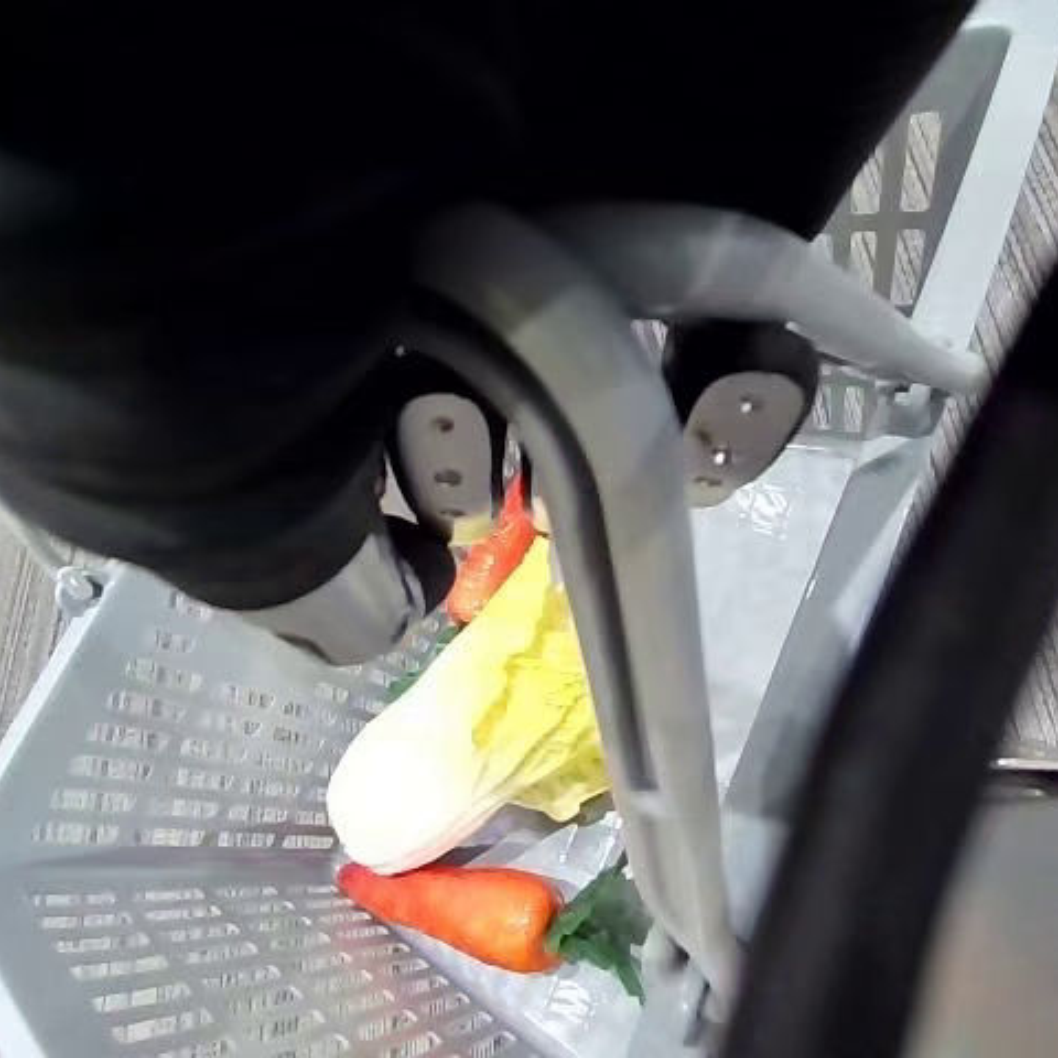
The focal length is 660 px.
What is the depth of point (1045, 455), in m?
0.077
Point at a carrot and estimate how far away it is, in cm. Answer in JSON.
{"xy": [494, 913], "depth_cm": 32.3}
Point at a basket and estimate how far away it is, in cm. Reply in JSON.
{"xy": [135, 902], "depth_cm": 27.8}
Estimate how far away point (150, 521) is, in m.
0.070
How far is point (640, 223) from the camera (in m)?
0.064
